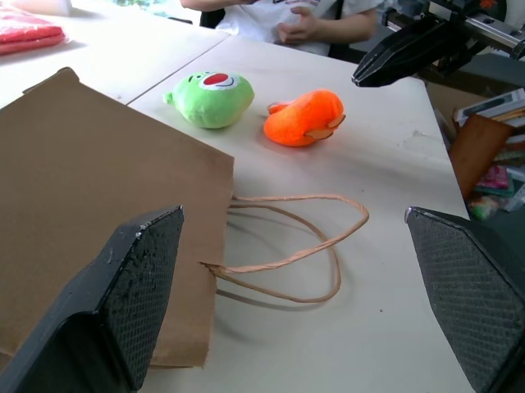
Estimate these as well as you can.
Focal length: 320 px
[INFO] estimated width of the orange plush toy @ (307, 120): 4.8 cm.
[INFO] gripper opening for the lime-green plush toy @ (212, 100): 7.1 cm.
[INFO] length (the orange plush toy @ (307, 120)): 9.1 cm.
